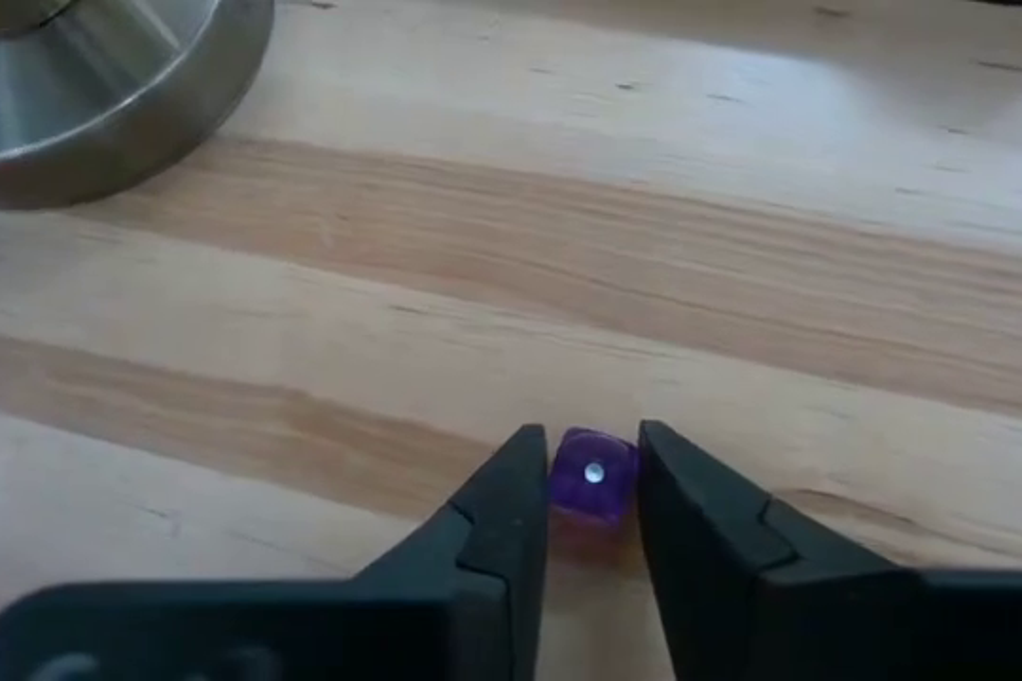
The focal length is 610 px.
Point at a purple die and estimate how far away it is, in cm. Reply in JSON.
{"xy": [593, 473], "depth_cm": 10.2}
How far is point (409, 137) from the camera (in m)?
0.137
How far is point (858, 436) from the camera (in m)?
0.113
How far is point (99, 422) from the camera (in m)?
0.121
